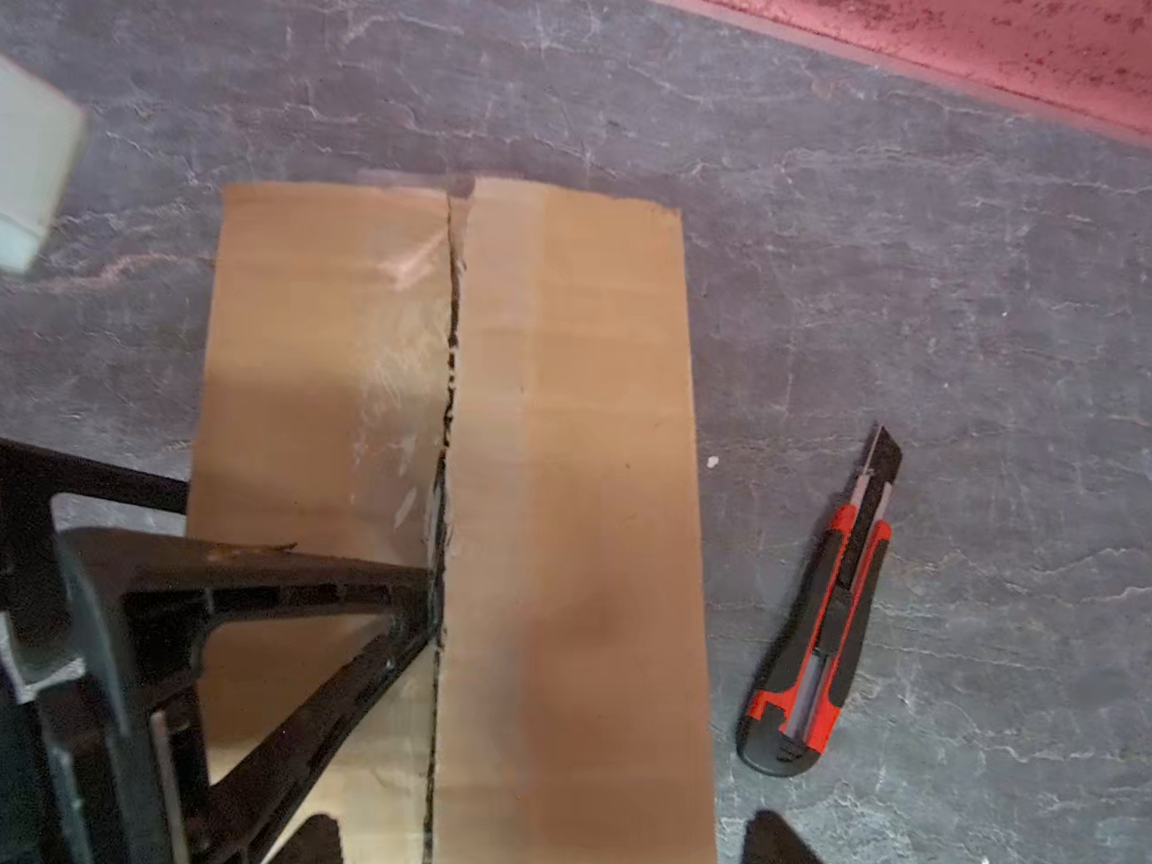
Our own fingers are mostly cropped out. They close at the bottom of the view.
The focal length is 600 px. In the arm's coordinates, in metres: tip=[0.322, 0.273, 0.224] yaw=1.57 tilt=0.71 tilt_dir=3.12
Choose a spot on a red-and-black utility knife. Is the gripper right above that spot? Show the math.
Red-and-black utility knife: at (800, 695)
Spot straight below the gripper: (524, 797)
Error right in the picture ~ 0.140 m
Error up in the picture ~ 0.013 m
Picture right, in the arm's axes = (cos(yaw), sin(yaw)) = (cos(1.57), sin(1.57)) = (0.001, 1.000)
Picture up, in the arm's axes = (-sin(yaw), cos(yaw)) = (-1.000, 0.001)
Move = error right * picture right + error up * picture up = 0.140 * (0.001, 1.000) + 0.013 * (-1.000, 0.001) = (-0.013, 0.140) m
Goal = tip + move = (0.322, 0.273) + (-0.013, 0.140) = (0.309, 0.413) m
Distance to move = sqrt((-0.013)**2 + 0.140**2) = 0.141 m
Lined up (within 0.02 m)? 0.141 >= 0.02, so no
